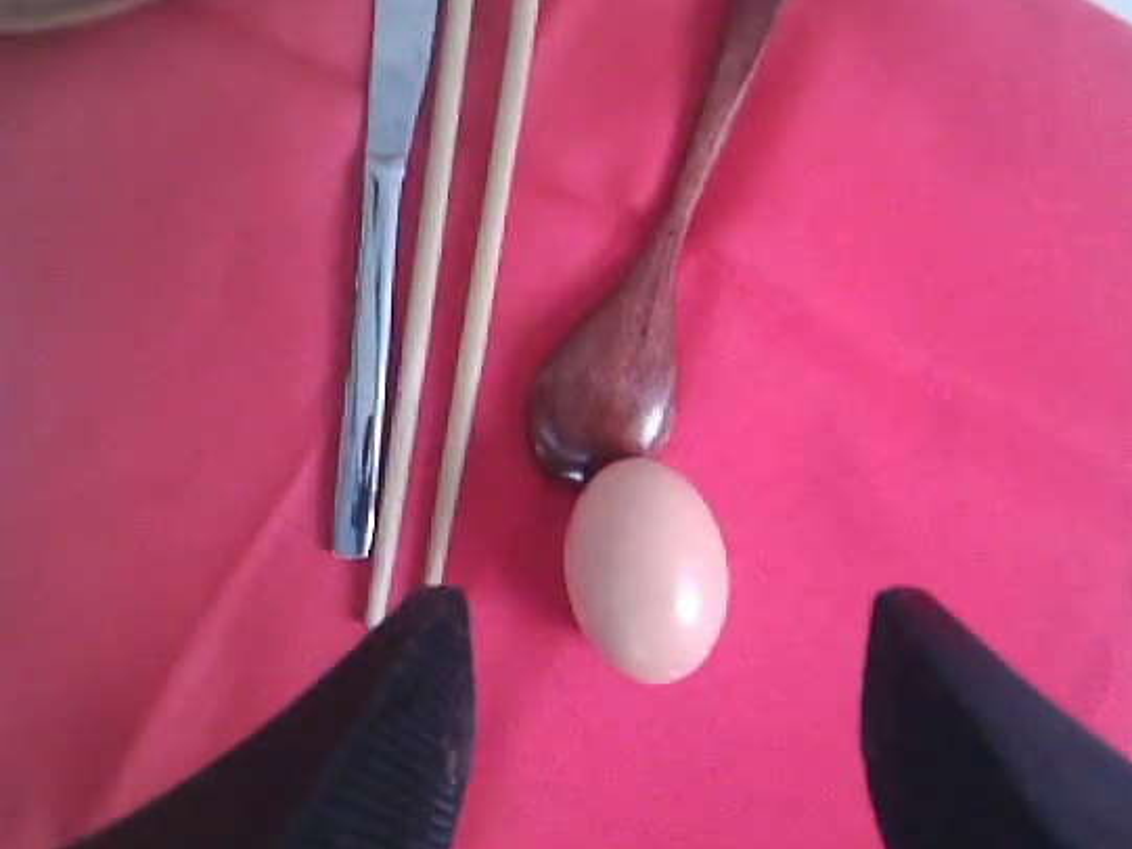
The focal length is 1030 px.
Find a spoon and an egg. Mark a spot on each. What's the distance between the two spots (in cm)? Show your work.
Spoon: pixel (601, 404), depth ≈ 27.8 cm
Egg: pixel (643, 546), depth ≈ 25.3 cm
Offset across the image ≈ 3.6 cm
Depth offset = 27.8 - 25.3 = 2.5 cm
Total distance = sqrt(offset across the image^2 + depth offset^2) = sqrt(3.6^2 + 2.5^2) = 4.4 cm
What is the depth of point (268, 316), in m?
0.28
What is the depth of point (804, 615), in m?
0.29
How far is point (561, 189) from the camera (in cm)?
29.5
